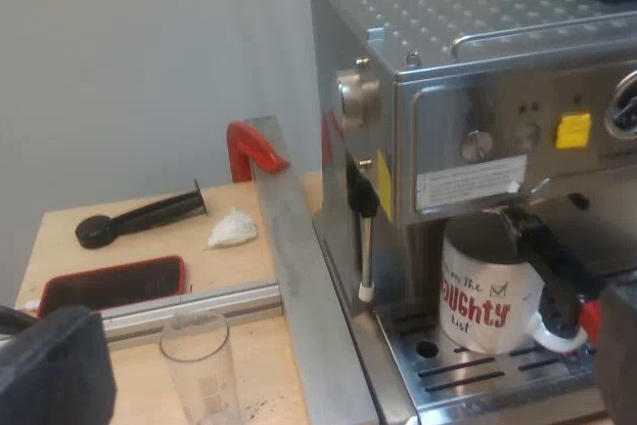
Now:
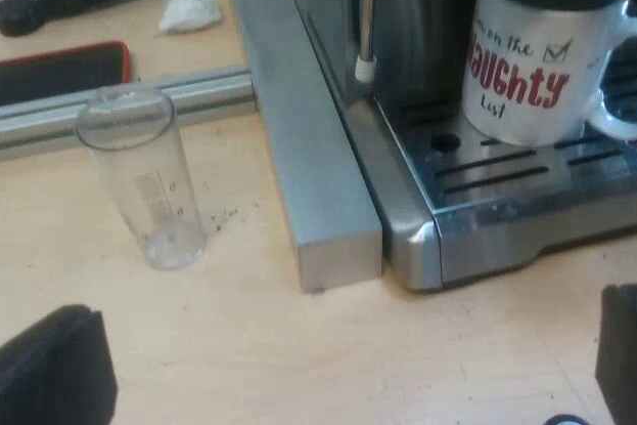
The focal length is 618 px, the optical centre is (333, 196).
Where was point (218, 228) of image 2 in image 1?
[252, 416]
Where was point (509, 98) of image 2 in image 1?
[470, 319]
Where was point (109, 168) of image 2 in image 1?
[180, 374]
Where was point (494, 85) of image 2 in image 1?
[459, 309]
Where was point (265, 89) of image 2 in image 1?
[291, 301]
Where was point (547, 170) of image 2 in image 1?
[503, 374]
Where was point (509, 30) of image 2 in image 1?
[465, 273]
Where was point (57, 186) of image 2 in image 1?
[126, 378]
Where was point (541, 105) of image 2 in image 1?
[493, 325]
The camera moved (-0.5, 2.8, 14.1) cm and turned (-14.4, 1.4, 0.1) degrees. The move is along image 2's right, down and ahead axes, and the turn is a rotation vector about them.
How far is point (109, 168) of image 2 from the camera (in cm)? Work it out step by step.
In image 1: (180, 374)
Lens distortion: small
Without the rotation = (180, 374) rotated by (14.4, -1.4, -0.1) degrees = (170, 215)
Disparity in x = 170 - 109 = 61 px
Pixels from centre = 170 - 333 = -163 px
Depth = (focal length * move right - pixels from centre * move ahead) / disparity = (618 * (-0.5) - (-163) * 14.1) / 61 = (-309 - (-2298.3)) / 61 = 1989.3 / 61 = 32.6 cm
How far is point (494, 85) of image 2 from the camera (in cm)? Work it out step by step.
In image 1: (459, 309)
Lens distortion: small
Without the rotation = (459, 309) rotated by (14.4, -1.4, -0.1) degrees = (442, 152)
Disparity in y = 152 - 85 = 67 px
Pixels from centre = 152 - 196 = -44 px
Depth = (focal length * move down - pixels from centre * move ahead) / disparity = (618 * 2.8 - (-44) * 14.1) / 67 = (1730.4 - (-620.4)) / 67 = 2350.8 / 67 = 35.1 cm
